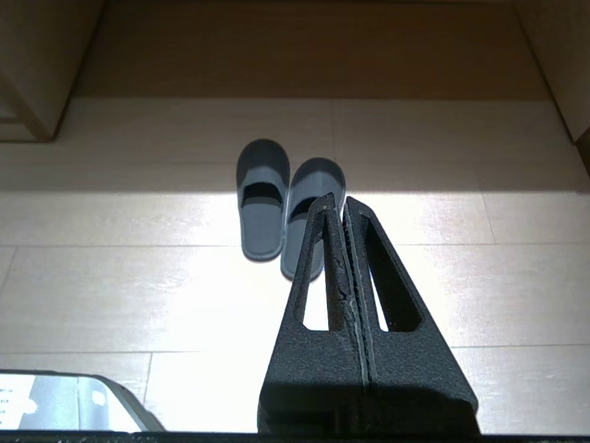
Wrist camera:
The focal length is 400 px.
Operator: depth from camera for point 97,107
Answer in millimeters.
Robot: 924 mm
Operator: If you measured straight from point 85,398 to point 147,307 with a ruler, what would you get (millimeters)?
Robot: 301 mm
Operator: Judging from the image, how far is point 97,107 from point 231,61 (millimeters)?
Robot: 335 mm
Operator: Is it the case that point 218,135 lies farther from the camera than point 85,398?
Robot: Yep
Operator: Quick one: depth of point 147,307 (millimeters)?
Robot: 705 mm
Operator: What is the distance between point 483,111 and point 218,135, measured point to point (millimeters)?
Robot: 623 mm
